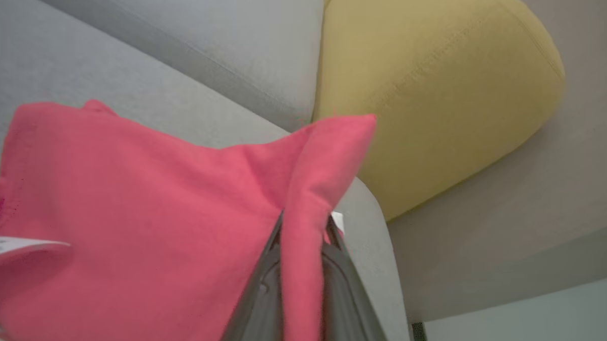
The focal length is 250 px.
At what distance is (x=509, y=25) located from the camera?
0.36m

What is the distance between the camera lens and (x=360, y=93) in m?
0.47

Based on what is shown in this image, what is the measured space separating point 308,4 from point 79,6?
0.79 meters

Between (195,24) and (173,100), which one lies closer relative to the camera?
(173,100)

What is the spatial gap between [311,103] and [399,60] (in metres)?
0.22

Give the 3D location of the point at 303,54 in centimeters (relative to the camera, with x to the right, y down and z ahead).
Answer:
(0.0, -30.3, 67.8)

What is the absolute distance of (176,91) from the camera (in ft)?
0.98

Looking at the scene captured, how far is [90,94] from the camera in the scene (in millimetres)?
219

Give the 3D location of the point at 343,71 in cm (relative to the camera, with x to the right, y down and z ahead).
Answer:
(8.8, -21.9, 57.1)

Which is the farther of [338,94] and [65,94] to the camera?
[338,94]

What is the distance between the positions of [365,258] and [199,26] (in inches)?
18.26

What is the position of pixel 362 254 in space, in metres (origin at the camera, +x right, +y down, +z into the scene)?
(0.076, 0.110, 0.316)

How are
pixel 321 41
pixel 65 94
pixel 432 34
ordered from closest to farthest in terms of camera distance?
pixel 65 94, pixel 432 34, pixel 321 41

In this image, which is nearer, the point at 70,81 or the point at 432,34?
the point at 70,81

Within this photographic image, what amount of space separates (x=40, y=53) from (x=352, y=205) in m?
0.38

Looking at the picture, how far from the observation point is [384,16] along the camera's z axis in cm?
52.5

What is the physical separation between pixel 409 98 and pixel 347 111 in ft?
0.37

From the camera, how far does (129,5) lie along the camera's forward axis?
1.274ft

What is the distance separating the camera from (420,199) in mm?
586

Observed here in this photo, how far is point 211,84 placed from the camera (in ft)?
1.43

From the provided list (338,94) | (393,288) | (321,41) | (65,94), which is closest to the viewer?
(65,94)

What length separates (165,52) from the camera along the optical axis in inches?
15.95

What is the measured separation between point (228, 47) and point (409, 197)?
494 mm
